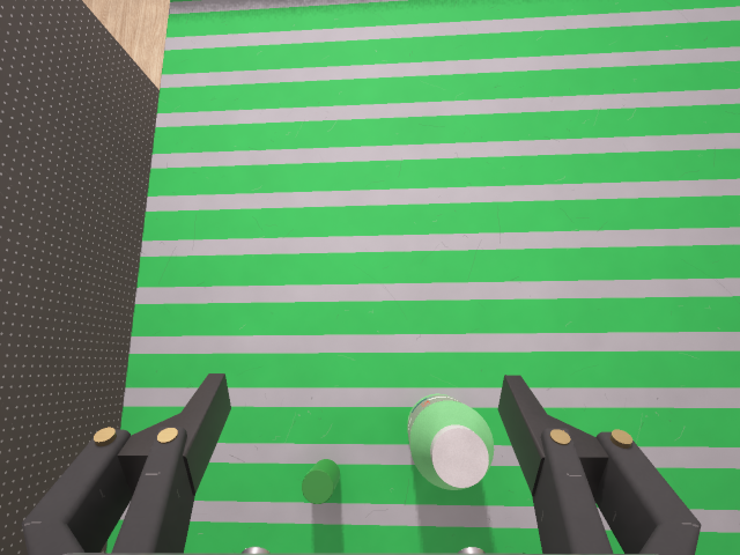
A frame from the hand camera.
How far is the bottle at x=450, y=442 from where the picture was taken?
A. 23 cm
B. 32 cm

A

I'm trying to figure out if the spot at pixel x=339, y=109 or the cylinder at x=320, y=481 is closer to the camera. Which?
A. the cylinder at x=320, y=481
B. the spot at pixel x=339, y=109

A

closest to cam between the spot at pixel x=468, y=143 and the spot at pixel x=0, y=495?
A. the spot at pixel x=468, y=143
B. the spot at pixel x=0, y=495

A

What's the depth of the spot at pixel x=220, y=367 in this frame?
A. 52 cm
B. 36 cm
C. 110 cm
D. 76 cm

B

